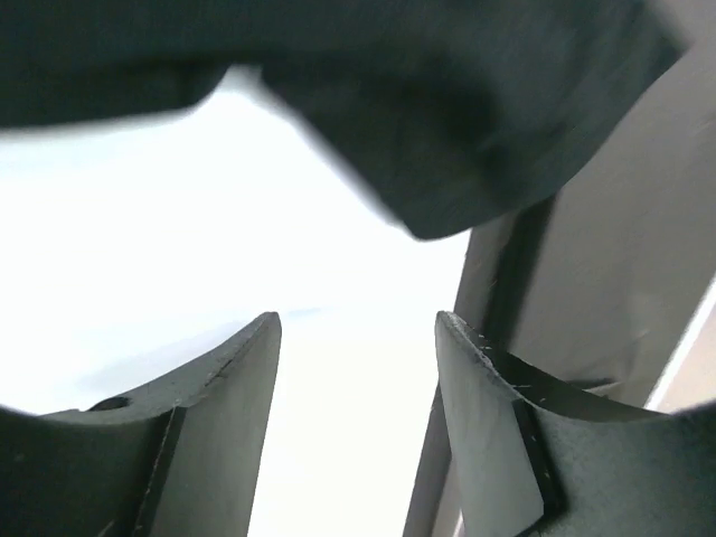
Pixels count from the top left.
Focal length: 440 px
What distance is the point at (26, 457) from the camera at? Measure in centimetres.
Answer: 4cm
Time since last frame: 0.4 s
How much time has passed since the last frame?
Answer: 0.4 s have passed since the last frame.
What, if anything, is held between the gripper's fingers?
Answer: The gripper isn't holding anything between its fingers.
Compute the norm of the vector from the point at (378, 35) to the spot seen at (448, 101). Measure in centimetres.
Answer: 3cm
Give the depth of the spot seen at (448, 101) relative to the camera. Measure in centimetres.
Answer: 14cm
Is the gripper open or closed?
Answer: The gripper is open.
Please estimate how far the point at (7, 397) lies from the point at (26, 457). Measure in centimetres.
Answer: 13cm
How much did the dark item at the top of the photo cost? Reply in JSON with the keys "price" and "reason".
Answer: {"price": null, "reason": "The photo can't show what the item cost."}
